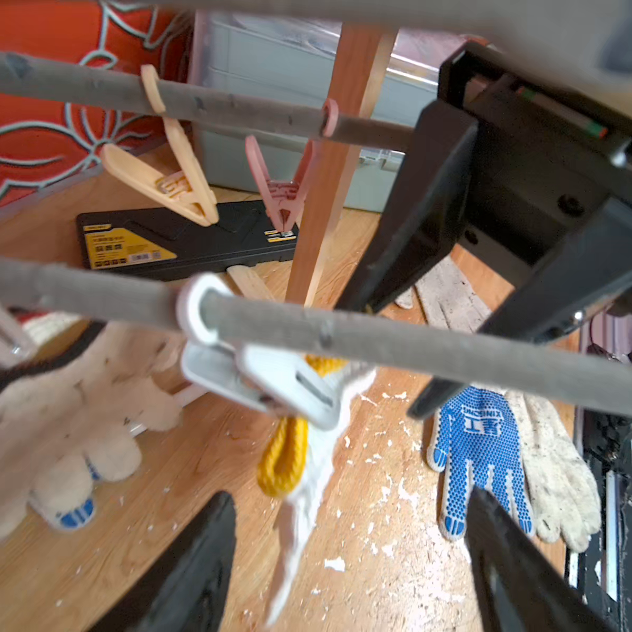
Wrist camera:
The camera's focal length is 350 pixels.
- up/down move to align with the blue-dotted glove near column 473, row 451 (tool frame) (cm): down 24.1
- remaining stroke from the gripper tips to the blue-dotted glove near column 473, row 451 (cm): 23.6
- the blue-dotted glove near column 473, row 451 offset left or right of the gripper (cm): right 14.8
